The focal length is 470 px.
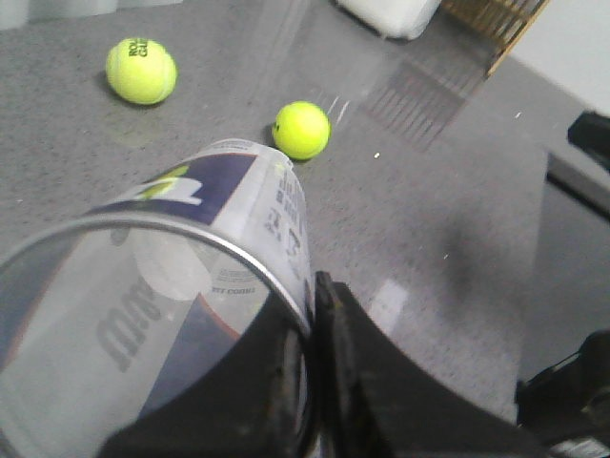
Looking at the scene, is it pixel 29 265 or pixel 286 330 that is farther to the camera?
pixel 29 265

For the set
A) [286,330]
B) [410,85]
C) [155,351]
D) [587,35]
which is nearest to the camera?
[286,330]

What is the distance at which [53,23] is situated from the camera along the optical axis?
0.538 metres

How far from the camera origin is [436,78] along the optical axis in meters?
0.930

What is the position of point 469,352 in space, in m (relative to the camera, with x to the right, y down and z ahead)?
(0.159, 0.140, 0.457)

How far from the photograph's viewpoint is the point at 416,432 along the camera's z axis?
0.056 metres

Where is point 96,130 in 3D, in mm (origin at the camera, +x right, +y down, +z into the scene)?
(-201, -75, 453)

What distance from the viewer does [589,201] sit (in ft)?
2.856

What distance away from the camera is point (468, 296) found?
513mm

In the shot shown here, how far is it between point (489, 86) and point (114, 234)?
103.7 cm

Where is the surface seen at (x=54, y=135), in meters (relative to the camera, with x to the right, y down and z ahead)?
(-0.228, -0.066, 0.427)

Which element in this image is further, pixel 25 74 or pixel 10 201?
pixel 25 74

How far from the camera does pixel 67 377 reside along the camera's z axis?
127 millimetres

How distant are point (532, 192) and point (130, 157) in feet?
2.024

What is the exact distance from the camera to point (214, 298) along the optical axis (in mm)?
169

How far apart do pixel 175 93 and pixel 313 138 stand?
0.558ft

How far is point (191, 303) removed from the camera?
0.538ft

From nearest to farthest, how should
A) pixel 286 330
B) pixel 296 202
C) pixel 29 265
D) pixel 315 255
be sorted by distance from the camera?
pixel 286 330, pixel 29 265, pixel 296 202, pixel 315 255

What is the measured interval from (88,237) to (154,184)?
0.112 ft

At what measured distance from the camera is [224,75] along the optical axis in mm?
614

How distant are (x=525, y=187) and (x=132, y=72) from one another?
24.05 inches

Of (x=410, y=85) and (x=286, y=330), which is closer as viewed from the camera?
(x=286, y=330)

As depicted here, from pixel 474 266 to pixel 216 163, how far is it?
0.474 metres
